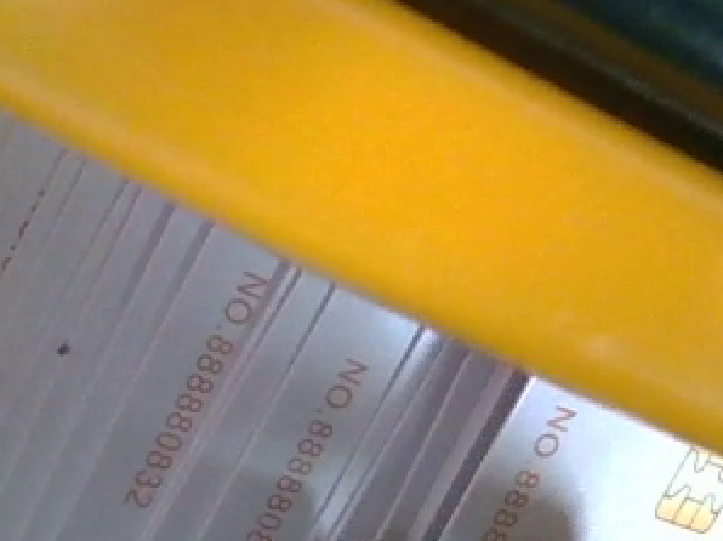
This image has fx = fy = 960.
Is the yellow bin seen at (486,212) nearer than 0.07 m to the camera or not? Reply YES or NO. YES
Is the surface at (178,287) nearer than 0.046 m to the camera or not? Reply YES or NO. NO
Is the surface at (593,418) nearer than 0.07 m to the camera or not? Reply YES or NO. NO
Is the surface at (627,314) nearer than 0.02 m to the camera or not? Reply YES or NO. NO
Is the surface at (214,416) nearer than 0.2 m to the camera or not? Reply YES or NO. YES
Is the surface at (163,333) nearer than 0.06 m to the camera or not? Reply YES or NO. NO
